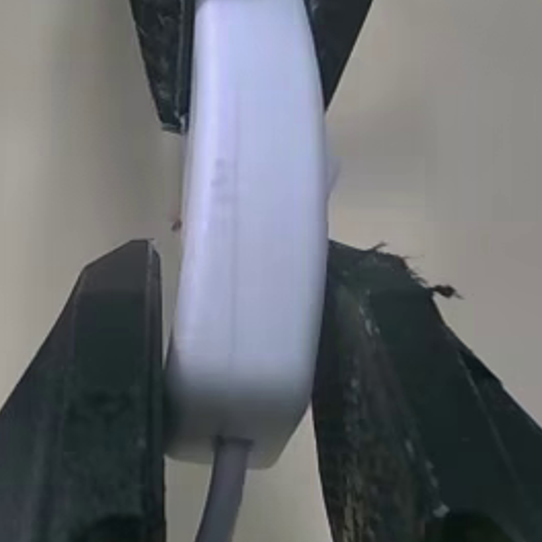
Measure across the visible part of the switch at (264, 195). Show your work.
Real size ~ 1.4 cm
Edge pixels: (185, 189), (326, 201)
Size in pixels = sqrt((326 - 185)**2 + (201 - 189)**2) = 142 px
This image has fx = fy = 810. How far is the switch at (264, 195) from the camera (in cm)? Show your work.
Distance = focal length * real size / size in pixels = 810 * 1.4 / 142 = 8.0 cm
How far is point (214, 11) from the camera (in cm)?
9.5
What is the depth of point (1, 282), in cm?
18.4
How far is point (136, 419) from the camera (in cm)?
6.4
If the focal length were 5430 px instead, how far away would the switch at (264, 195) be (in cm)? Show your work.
Distance = focal length * real size / size in pixels = 5430 * 1.4 / 142 = 53.5 cm
